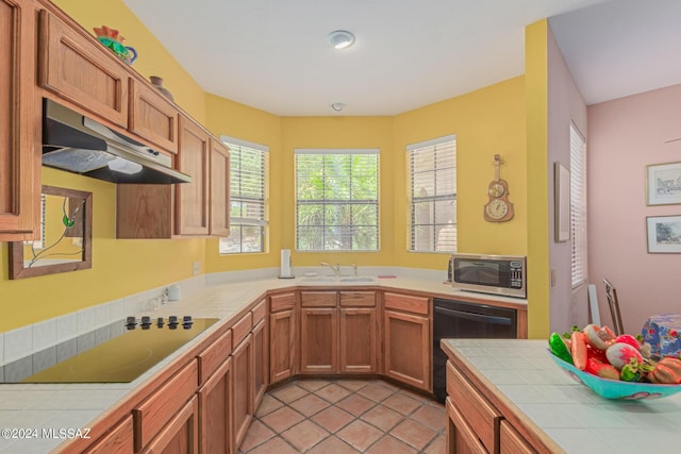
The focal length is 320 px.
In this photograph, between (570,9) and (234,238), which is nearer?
(570,9)

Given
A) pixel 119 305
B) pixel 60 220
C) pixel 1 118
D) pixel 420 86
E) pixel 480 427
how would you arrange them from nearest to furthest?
1. pixel 1 118
2. pixel 480 427
3. pixel 60 220
4. pixel 119 305
5. pixel 420 86

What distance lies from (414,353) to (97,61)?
2841 mm

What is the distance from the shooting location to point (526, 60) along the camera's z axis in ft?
7.01

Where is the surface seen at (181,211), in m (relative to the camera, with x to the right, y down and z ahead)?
(-1.00, -0.10, 2.03)

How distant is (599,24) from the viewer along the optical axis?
2.10 metres

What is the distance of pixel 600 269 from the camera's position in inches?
135

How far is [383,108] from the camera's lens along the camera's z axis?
3.53 m

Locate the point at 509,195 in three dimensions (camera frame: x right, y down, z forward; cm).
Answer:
(149, -28, 285)

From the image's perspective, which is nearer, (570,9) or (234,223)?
(570,9)

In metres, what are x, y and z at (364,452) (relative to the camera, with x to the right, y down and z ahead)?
(0.16, 1.46, 2.10)

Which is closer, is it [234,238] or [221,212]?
[221,212]

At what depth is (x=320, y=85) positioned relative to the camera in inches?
117

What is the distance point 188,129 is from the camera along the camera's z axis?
211 cm

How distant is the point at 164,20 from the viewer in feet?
6.86

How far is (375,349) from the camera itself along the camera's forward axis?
3027 mm

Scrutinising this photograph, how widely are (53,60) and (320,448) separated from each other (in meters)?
2.41

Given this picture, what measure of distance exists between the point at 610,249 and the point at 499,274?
1878mm

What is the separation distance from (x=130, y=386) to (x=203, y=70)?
253cm

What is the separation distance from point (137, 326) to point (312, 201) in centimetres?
229

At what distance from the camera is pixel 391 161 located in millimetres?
3725

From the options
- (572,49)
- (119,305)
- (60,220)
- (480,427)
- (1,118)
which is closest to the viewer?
(1,118)

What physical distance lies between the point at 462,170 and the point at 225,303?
2474 millimetres
